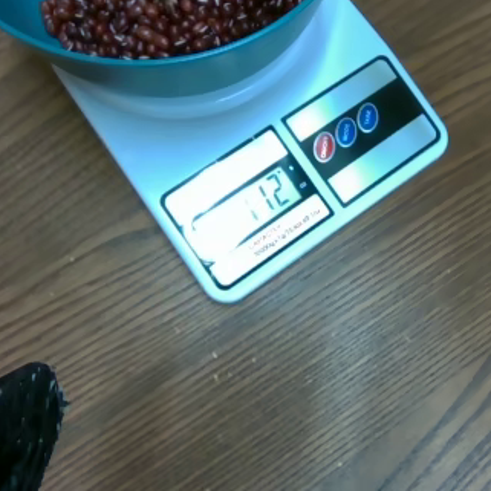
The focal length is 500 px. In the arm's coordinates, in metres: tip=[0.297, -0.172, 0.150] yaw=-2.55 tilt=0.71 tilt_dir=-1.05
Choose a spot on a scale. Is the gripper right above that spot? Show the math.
Scale: at (262, 159)
Where the gripper would land: (281, 364)
Offset right in the image ≈ -0.012 m
Offset up in the image ≈ 0.100 m
Image right, in the arm's axes = (cos(yaw), sin(yaw)) = (cos(-2.55), sin(-2.55)) = (-0.830, -0.558)
Image up, in the arm's axes = (-sin(yaw), cos(yaw)) = (0.558, -0.830)
Move = offset right × image right + offset up × image up = -0.012 × (-0.830, -0.558) + 0.100 × (0.558, -0.830) = (0.066, -0.076) m
Goal = tip + move = (0.297, -0.172) + (0.066, -0.076) = (0.363, -0.248) m
Distance to move = √(0.066² + (-0.076)²) = 0.101 m
Lined up (within 0.02 m)? 0.101 ≥ 0.02, so no
